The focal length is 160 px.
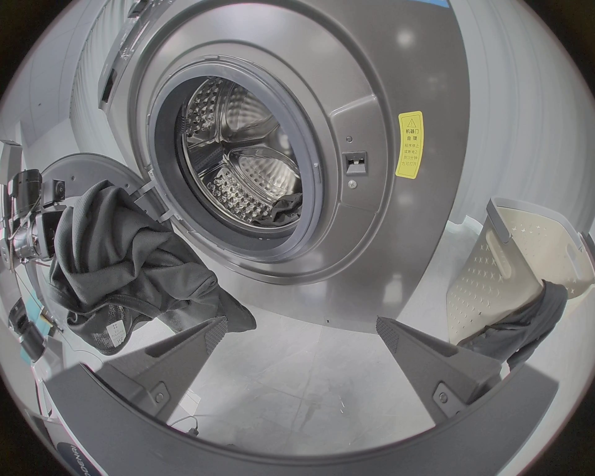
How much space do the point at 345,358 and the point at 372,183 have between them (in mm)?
460

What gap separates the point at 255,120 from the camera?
39.9 cm

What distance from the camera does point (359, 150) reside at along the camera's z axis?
0.127 metres

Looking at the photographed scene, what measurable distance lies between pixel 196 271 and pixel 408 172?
0.783 ft

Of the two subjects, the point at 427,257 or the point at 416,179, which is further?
the point at 427,257

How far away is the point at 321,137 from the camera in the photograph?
131 mm

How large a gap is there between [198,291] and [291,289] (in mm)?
207

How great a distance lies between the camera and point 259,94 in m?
0.115

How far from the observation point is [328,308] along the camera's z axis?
348mm

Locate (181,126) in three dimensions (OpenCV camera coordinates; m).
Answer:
(-0.213, -0.202, 0.217)

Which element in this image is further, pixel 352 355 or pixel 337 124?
pixel 352 355

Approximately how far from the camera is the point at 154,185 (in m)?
0.270

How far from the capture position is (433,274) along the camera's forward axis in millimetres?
481

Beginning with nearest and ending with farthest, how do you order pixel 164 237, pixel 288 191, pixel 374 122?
1. pixel 374 122
2. pixel 164 237
3. pixel 288 191

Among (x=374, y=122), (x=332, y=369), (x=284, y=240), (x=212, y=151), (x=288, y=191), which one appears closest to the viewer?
(x=374, y=122)

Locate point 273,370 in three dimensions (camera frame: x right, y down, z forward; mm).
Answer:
(-75, 391, 390)

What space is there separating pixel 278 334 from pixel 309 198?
1.544 ft

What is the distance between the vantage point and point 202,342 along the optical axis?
68 mm

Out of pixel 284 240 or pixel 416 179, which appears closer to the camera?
pixel 416 179

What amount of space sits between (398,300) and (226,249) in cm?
35.6

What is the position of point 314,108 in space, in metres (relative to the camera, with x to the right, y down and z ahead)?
(0.014, -0.112, 0.116)

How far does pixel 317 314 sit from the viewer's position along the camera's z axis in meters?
0.397

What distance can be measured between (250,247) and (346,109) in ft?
0.935
